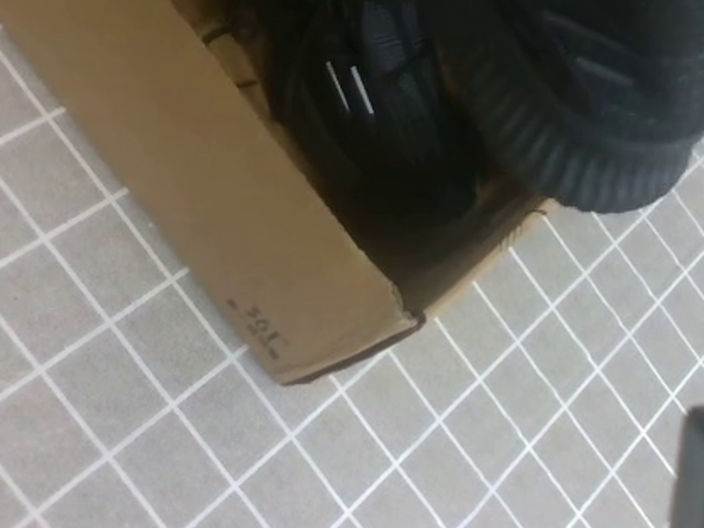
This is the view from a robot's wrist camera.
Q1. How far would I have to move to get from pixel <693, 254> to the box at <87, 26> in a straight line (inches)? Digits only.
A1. 18

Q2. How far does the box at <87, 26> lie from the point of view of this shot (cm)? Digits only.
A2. 44

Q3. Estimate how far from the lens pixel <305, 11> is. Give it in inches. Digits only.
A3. 20

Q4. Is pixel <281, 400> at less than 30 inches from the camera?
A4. yes

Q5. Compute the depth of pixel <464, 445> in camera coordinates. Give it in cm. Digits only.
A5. 55

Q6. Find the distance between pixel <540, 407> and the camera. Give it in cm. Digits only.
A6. 59

